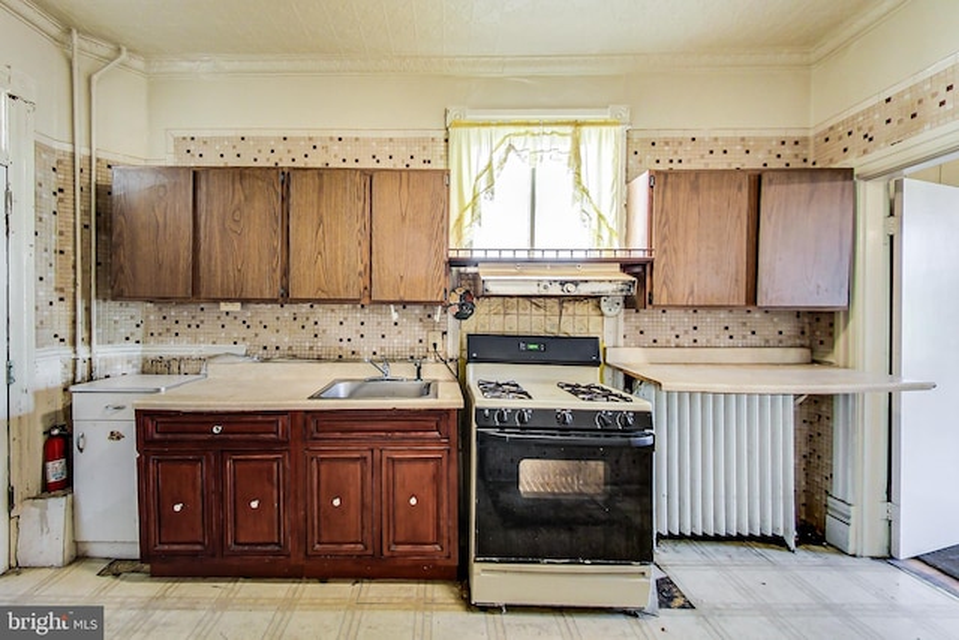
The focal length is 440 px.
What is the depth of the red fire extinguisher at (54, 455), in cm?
229.1
